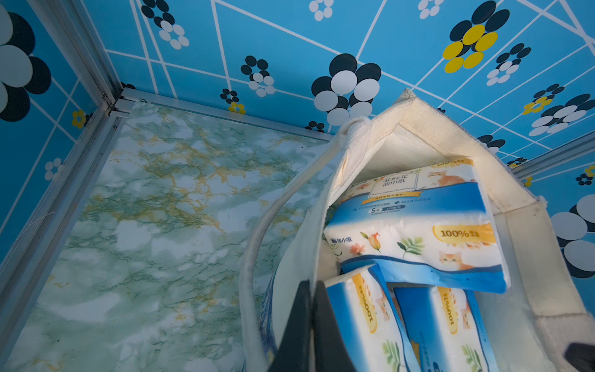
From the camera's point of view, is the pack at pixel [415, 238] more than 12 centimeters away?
yes

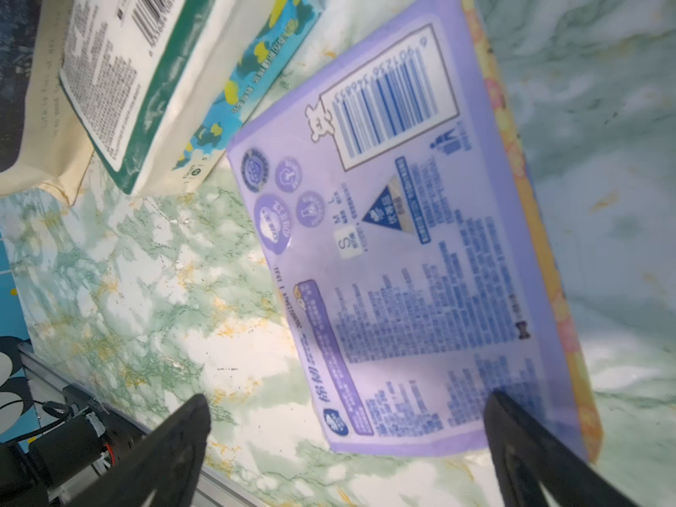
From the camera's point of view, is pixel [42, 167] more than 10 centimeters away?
yes

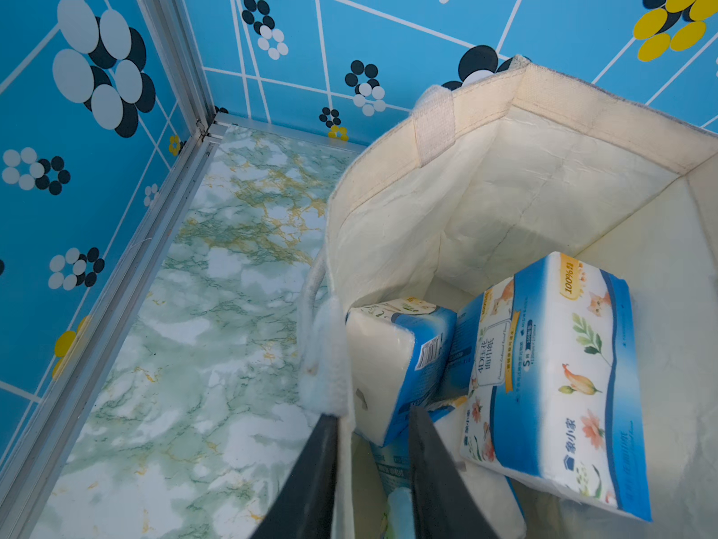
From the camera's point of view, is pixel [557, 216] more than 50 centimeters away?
no

